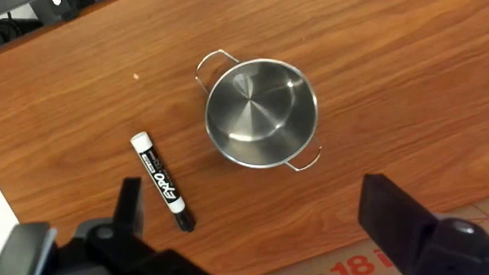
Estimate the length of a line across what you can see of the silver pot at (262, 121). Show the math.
Real span: about 10.8 cm
Edge pixels: (205, 106), (317, 115)
Span in pixels = sqrt((317 - 205)^2 + (115 - 106)^2) = 112 px
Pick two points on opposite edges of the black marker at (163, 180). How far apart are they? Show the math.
Real span: about 12.2 cm
Edge pixels: (137, 133), (191, 230)
Span in pixels = sqrt((191 - 137)^2 + (230 - 133)^2) = 111 px
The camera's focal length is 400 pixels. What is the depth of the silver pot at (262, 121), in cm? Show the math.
Distance from the camera = focal length * real span / span in pixels = 400 * 10.8 / 112 = 38.6 cm
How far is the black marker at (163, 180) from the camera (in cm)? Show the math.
Distance from the camera = focal length * real span / span in pixels = 400 * 12.2 / 111 = 44.0 cm
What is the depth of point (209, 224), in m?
0.449
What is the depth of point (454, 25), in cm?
38.1
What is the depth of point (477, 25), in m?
0.381
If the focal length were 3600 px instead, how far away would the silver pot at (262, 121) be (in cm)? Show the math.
Distance from the camera = focal length * real span / span in pixels = 3600 * 10.8 / 112 = 347.1 cm
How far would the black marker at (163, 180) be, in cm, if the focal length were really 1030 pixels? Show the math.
Distance from the camera = focal length * real span / span in pixels = 1030 * 12.2 / 111 = 113.2 cm
